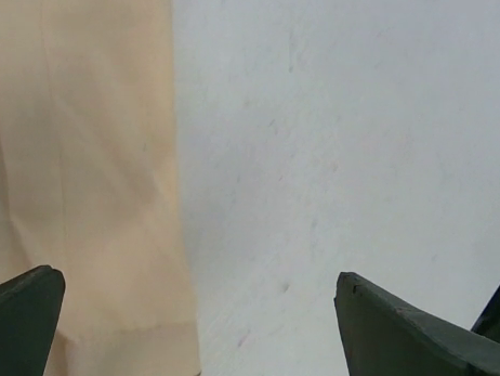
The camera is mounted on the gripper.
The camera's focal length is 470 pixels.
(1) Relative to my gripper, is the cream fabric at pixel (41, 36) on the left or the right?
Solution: left
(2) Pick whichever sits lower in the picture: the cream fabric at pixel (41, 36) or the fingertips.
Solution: the fingertips
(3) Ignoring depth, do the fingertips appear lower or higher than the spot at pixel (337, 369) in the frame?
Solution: higher
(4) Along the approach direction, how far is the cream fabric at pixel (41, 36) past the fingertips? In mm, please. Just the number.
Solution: 110
